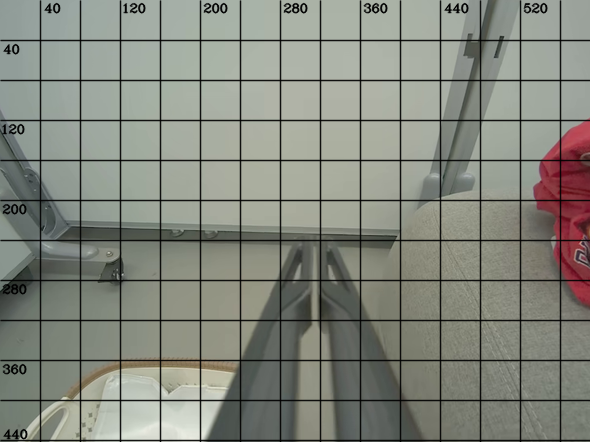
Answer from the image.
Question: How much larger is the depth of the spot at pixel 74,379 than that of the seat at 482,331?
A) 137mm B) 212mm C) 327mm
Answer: C

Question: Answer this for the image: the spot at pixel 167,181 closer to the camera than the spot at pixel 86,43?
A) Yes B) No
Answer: B

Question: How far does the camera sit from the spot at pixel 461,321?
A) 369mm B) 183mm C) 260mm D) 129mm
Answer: C

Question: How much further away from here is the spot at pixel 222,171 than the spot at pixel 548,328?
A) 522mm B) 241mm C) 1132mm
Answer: A

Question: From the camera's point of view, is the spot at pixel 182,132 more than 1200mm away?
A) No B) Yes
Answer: A

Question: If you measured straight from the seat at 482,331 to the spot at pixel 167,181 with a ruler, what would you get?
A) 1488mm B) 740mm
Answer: B

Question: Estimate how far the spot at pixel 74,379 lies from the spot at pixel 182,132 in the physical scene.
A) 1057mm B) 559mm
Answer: B

